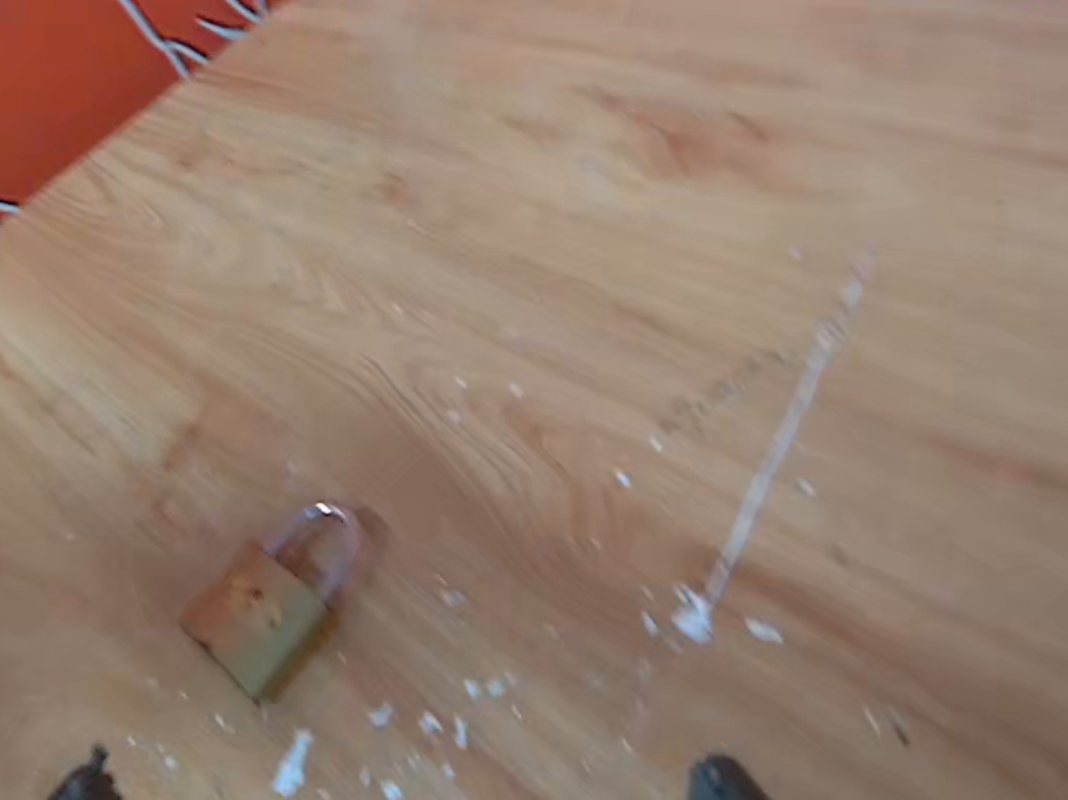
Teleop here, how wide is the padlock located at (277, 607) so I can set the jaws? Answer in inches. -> approximately 1.8 in
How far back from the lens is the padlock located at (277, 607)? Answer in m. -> approximately 0.332 m
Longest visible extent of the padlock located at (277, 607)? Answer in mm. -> approximately 76 mm
